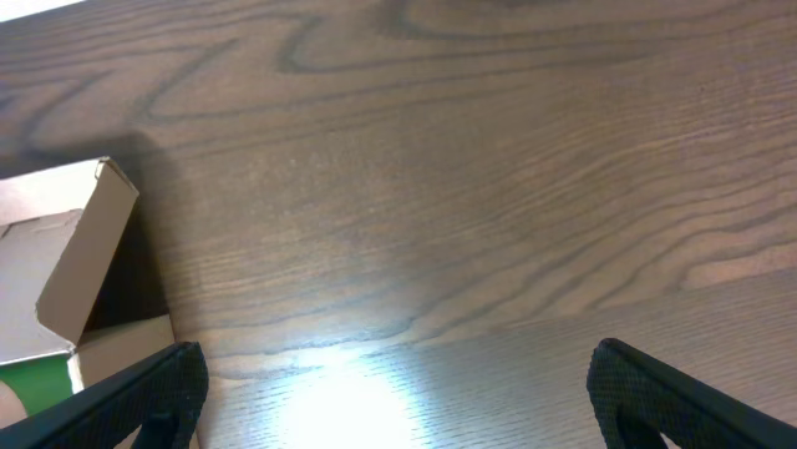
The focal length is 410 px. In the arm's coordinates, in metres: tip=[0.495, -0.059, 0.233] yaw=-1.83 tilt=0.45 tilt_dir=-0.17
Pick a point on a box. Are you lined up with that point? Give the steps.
Box: at (65, 203)
Where the gripper would land: (408, 269)
Offset right in the picture ≈ -0.282 m
Offset up in the picture ≈ 0.053 m
Picture right, in the arm's axes = (cos(yaw), sin(yaw)) = (cos(-1.83), sin(-1.83)) = (-0.256, -0.967)
Picture up, in the arm's axes = (-sin(yaw), cos(yaw)) = (0.967, -0.256)
Move = offset right * picture right + offset up * picture up = -0.282 * (-0.256, -0.967) + 0.053 * (0.967, -0.256) = (0.123, 0.259) m
New position = tip + move = (0.495, -0.059) + (0.123, 0.259) = (0.618, 0.200) m
Distance to move = sqrt(0.123^2 + 0.259^2) = 0.287 m
Lined up (within 0.02 m)? 0.287 >= 0.02, so no
